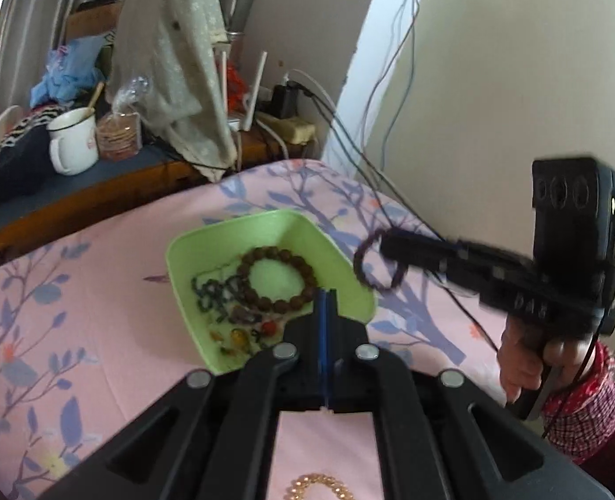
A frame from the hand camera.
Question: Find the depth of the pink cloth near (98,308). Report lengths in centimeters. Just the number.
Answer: 22.8

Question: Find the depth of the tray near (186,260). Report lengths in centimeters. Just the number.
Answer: 27.1

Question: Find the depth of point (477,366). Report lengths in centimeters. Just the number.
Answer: 27.4

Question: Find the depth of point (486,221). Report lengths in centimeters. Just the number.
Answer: 44.5

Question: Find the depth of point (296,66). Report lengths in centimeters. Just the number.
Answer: 48.9

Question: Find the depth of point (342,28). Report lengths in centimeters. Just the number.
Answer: 37.7

